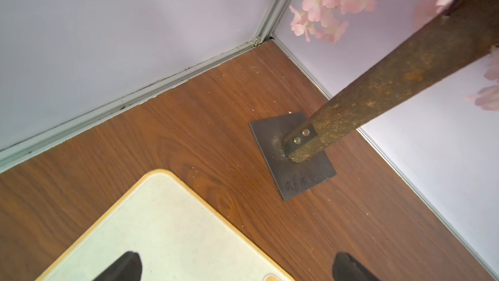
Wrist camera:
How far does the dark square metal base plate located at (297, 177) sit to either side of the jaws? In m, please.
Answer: 0.108 to the right
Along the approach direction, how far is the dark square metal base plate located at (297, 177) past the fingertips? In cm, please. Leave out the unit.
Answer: 21.5
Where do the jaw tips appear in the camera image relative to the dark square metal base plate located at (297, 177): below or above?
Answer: below
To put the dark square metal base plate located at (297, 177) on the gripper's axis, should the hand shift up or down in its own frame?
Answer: down
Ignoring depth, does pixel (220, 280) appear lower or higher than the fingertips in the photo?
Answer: lower
